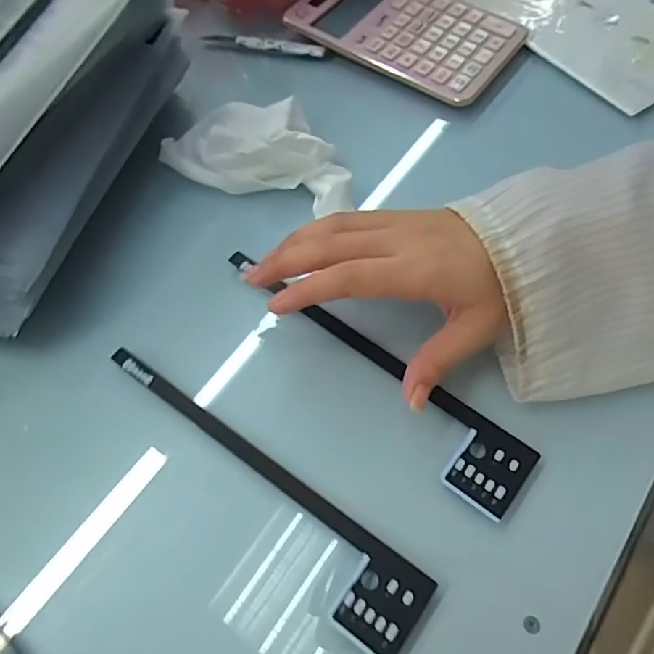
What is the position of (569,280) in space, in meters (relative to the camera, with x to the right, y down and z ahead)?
(0.122, -0.023, 0.275)

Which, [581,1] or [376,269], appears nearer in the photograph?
[376,269]

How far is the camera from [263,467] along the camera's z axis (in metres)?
0.290

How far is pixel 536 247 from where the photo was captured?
274 mm

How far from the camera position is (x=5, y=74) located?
29.2 centimetres

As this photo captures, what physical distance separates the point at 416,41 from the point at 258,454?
347 mm

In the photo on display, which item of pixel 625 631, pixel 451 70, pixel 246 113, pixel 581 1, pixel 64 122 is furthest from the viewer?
pixel 581 1

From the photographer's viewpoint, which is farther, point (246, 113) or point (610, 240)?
point (246, 113)

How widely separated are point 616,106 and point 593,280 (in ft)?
0.699

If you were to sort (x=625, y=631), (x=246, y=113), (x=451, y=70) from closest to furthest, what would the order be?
(x=625, y=631), (x=246, y=113), (x=451, y=70)

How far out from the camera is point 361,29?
45.5 cm

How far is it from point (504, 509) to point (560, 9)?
1.361ft

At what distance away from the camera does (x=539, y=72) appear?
43.8cm

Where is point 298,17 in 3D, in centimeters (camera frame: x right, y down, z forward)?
(-2.4, -26.0, 46.4)

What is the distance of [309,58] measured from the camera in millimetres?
456

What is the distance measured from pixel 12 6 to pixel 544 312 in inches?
13.54

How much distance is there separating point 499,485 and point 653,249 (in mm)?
143

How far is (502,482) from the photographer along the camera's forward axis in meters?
0.283

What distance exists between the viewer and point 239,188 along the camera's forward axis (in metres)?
0.381

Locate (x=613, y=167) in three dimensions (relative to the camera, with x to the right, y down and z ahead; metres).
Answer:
(0.151, -0.083, 0.290)

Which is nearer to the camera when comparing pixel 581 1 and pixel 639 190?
pixel 639 190

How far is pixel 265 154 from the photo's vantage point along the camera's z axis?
37.0cm

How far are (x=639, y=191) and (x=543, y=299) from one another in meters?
0.075
